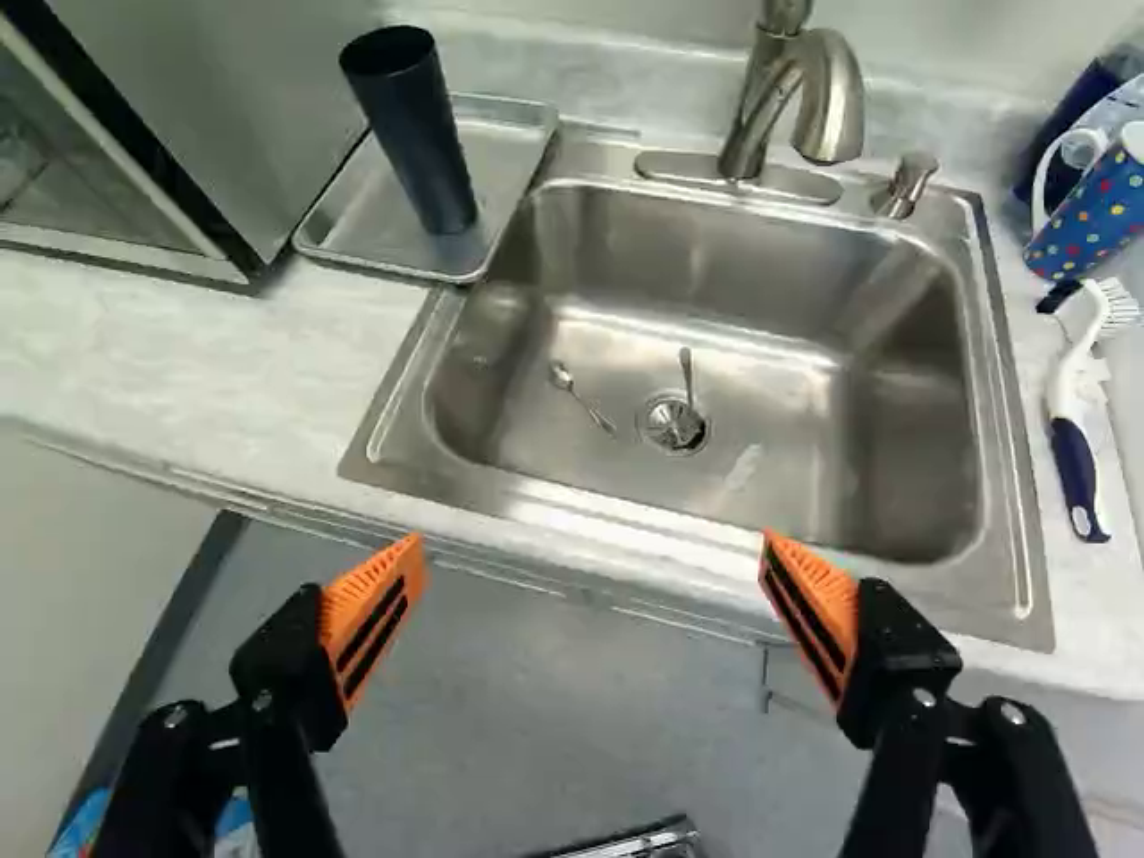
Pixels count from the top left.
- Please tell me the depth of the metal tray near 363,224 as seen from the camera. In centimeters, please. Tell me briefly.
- Relative to the camera, the metal tray near 363,224 sits at a depth of 53.0 centimeters.
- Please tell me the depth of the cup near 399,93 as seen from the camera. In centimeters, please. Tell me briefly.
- Relative to the camera, the cup near 399,93 sits at a depth of 37.3 centimeters.
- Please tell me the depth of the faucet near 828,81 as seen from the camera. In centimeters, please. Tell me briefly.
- Relative to the camera, the faucet near 828,81 sits at a depth of 29.7 centimeters.
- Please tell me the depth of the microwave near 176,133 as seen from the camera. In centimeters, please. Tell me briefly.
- Relative to the camera, the microwave near 176,133 sits at a depth of 34.4 centimeters.
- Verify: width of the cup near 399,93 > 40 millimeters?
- Yep.
